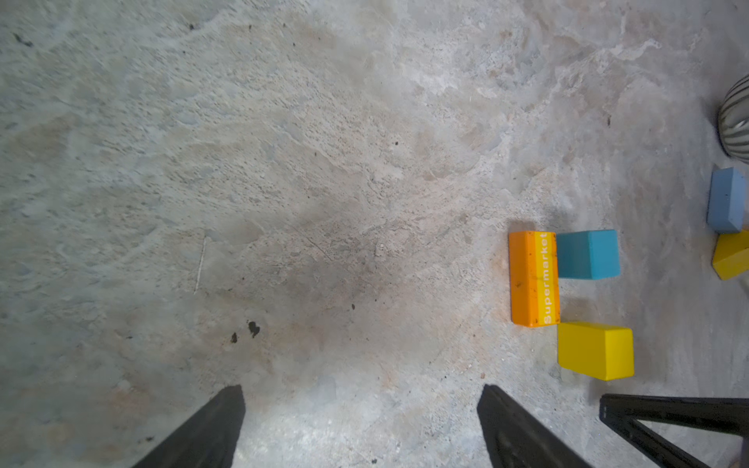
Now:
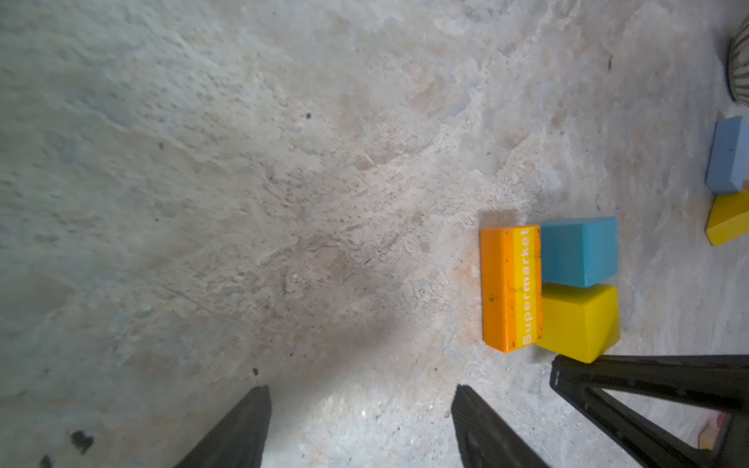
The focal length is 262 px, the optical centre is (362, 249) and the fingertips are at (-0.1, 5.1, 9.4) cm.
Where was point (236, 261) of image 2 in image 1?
[348, 229]
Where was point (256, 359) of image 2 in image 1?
[354, 298]
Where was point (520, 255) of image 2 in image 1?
[540, 252]
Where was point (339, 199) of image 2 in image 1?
[412, 198]
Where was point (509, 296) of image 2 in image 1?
[532, 282]
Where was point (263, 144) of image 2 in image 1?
[369, 158]
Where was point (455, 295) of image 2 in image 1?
[489, 279]
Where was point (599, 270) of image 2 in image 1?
[605, 269]
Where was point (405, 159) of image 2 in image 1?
[455, 176]
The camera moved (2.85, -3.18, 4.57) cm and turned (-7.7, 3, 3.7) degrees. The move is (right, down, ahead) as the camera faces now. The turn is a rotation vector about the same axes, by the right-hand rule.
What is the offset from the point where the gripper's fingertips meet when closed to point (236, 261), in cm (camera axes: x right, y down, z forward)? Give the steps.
In image 1: (348, 229)
Lens distortion: small
With the camera's turn undone = (348, 229) rotated by (7.7, -3, -3.7) degrees = (331, 194)
Shift in x = 331 - 236 = 95 px
Pixels from centre = 331 - 362 = -31 px
Depth = (focal length * move right - pixels from centre * move ahead) / shift = (262 * 2.85 - (-31) * 4.57) / 95 = (746.7 - (-141.67)) / 95 = 888.37 / 95 = 9.4 cm
Right of the camera = (x - centre x) * depth / focal length = (236 - 362) * 9.4 / 262 = -4.5 cm
Down from the camera = (y - centre y) * depth / focal length = (261 - 249) * 9.4 / 262 = 0.4 cm
Offset = (right, down, depth) - fingertips = (-4.5, 0.4, 9.4) - (-0.1, 5.1, 9.4) = (-4.4, -4.7, 0.0) cm
Between the fingers? no
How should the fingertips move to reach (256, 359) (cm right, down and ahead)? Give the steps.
In image 1: (354, 298)
Lens distortion: small
With the camera's turn undone = (354, 298) rotated by (7.7, -3, -3.7) degrees = (342, 263)
Shift in y = 263 - 359 = -96 px
Pixels from centre = 263 - 249 = 14 px
Depth = (focal length * move down - pixels from centre * move ahead) / shift = (262 * (-3.18) - 14 * 4.57) / (-96) = (-833.16 - 63.98) / (-96) = -897.14 / (-96) = 9.3 cm
Right of the camera ≈ -3.7 cm
Down from the camera ≈ 3.7 cm
Offset = (right, down, depth) - fingertips = (-3.7, 3.7, 9.3) - (-0.1, 5.1, 9.4) = (-3.6, -1.4, -0.1) cm
Between the fingers? maybe
